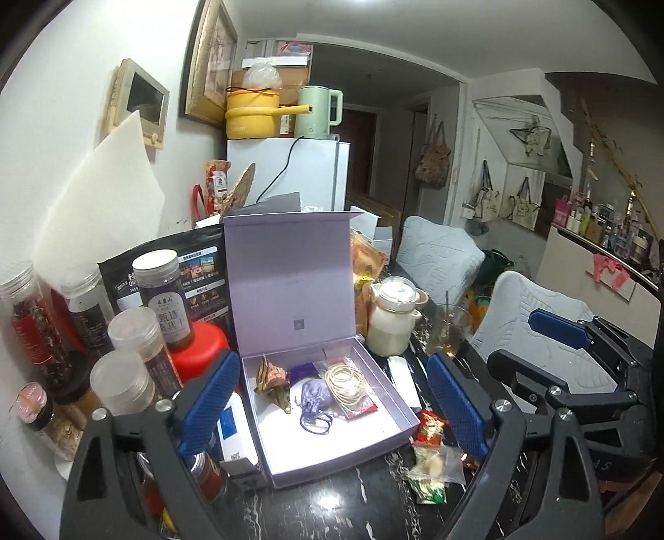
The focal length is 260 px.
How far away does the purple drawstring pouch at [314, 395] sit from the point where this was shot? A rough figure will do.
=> 382mm.
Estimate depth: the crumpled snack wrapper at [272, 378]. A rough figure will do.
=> About 366mm.
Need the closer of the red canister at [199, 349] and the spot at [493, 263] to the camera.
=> I'd say the red canister at [199, 349].
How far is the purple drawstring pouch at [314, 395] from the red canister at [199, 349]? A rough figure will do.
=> About 196mm, straight-line.
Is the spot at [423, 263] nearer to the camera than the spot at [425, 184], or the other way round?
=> The spot at [423, 263] sits closer.
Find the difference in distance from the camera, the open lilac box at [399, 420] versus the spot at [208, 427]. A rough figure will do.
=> The gap is 290mm.
